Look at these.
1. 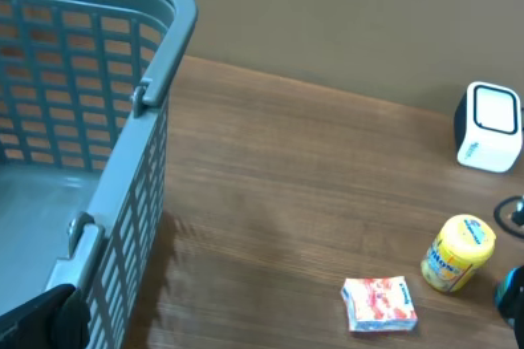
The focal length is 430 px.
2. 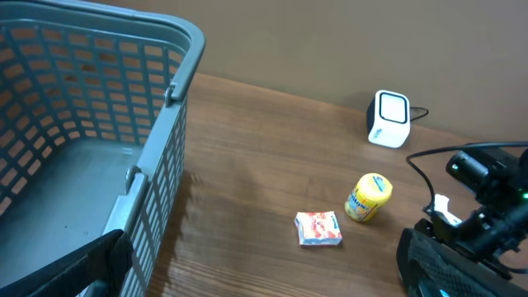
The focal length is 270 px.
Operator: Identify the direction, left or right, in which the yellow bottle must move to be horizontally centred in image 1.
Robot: left
